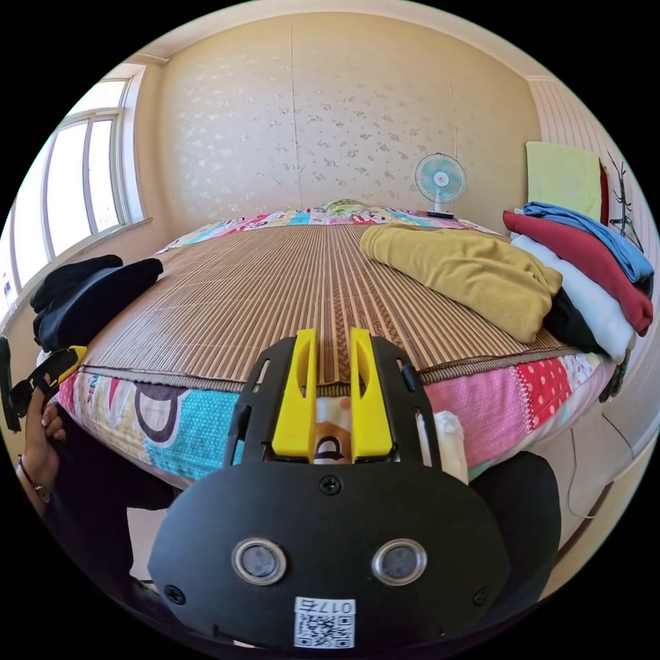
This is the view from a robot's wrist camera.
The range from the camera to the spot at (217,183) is 121 centimeters.
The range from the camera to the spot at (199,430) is 13 centimeters.
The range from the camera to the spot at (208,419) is 13 centimeters.
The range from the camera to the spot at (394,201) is 139 centimeters.
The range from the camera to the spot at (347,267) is 37 centimeters.
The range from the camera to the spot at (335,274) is 33 centimeters.
